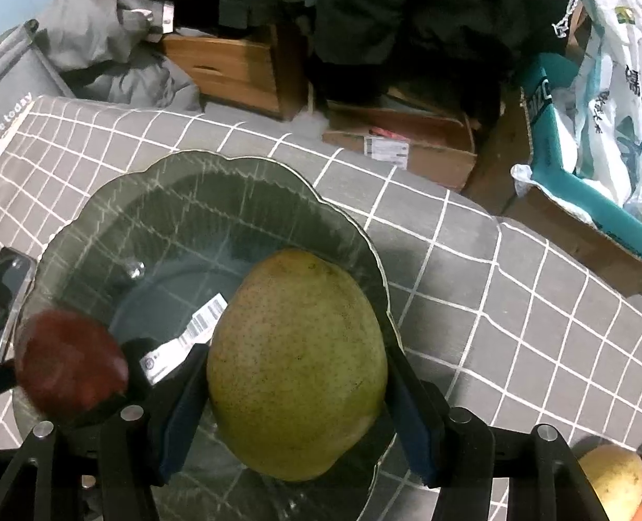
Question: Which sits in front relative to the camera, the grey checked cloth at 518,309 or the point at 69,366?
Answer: the point at 69,366

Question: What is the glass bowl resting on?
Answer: A grey cloth with white grid lines

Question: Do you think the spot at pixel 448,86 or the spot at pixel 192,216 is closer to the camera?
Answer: the spot at pixel 192,216

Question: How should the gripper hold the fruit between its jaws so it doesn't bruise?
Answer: Gently, with light, even pressure

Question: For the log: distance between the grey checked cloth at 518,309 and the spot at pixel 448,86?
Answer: approximately 24.5 inches

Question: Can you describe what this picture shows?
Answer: A black gripper reaches around a large yellow-green fruit over a dark, see-through bowl that also has a dark red round fruit and a white barcode label, on a grey checked cloth with boxes and fabric behind.

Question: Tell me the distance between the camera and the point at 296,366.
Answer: approximately 3.3 inches

